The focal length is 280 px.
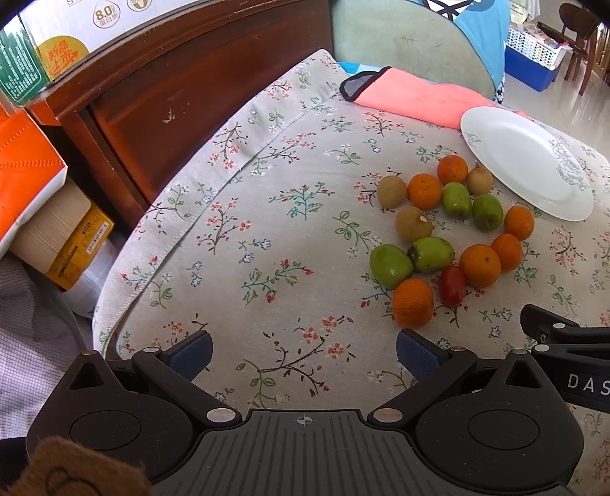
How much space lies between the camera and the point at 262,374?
18.0 cm

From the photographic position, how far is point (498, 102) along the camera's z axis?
445 mm

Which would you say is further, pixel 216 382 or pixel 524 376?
pixel 216 382

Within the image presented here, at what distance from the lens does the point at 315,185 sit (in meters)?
0.262

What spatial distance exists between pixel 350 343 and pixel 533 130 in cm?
39.9

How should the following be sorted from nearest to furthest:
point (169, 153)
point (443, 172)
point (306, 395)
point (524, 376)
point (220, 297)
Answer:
point (524, 376) < point (306, 395) < point (220, 297) < point (443, 172) < point (169, 153)

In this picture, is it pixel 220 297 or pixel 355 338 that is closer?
pixel 355 338

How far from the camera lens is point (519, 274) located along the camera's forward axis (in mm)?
193

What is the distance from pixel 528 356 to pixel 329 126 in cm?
31.6

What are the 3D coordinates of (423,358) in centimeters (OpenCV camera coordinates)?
(4.9, 3.9, 10.7)

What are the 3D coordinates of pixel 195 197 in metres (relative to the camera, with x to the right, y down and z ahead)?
(-0.110, -0.067, 0.265)

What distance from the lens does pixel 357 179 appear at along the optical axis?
260 millimetres

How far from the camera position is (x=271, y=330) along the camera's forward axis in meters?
0.196

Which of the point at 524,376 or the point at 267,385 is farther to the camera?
the point at 267,385

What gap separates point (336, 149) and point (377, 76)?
14.5 cm

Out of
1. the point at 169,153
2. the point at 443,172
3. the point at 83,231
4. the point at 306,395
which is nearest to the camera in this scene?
the point at 306,395

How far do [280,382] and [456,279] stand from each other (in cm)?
14.2

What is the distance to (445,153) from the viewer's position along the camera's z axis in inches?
10.73

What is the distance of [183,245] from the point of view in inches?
9.81

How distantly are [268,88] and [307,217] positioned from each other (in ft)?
0.676

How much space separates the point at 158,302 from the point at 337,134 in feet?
0.841

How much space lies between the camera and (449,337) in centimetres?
17.9

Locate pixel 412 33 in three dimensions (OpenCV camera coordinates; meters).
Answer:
(0.184, -0.397, 0.345)
